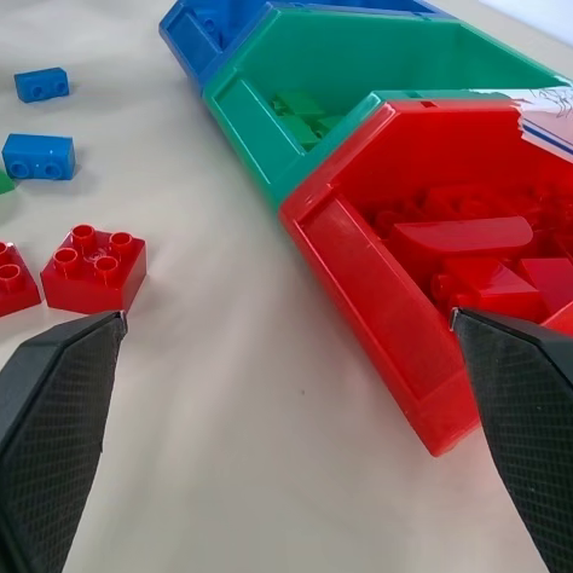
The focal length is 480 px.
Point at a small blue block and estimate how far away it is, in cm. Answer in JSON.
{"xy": [32, 156], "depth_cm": 24.6}
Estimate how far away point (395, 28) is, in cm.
29.8
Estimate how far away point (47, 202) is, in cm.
24.3
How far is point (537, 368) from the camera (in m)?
0.07
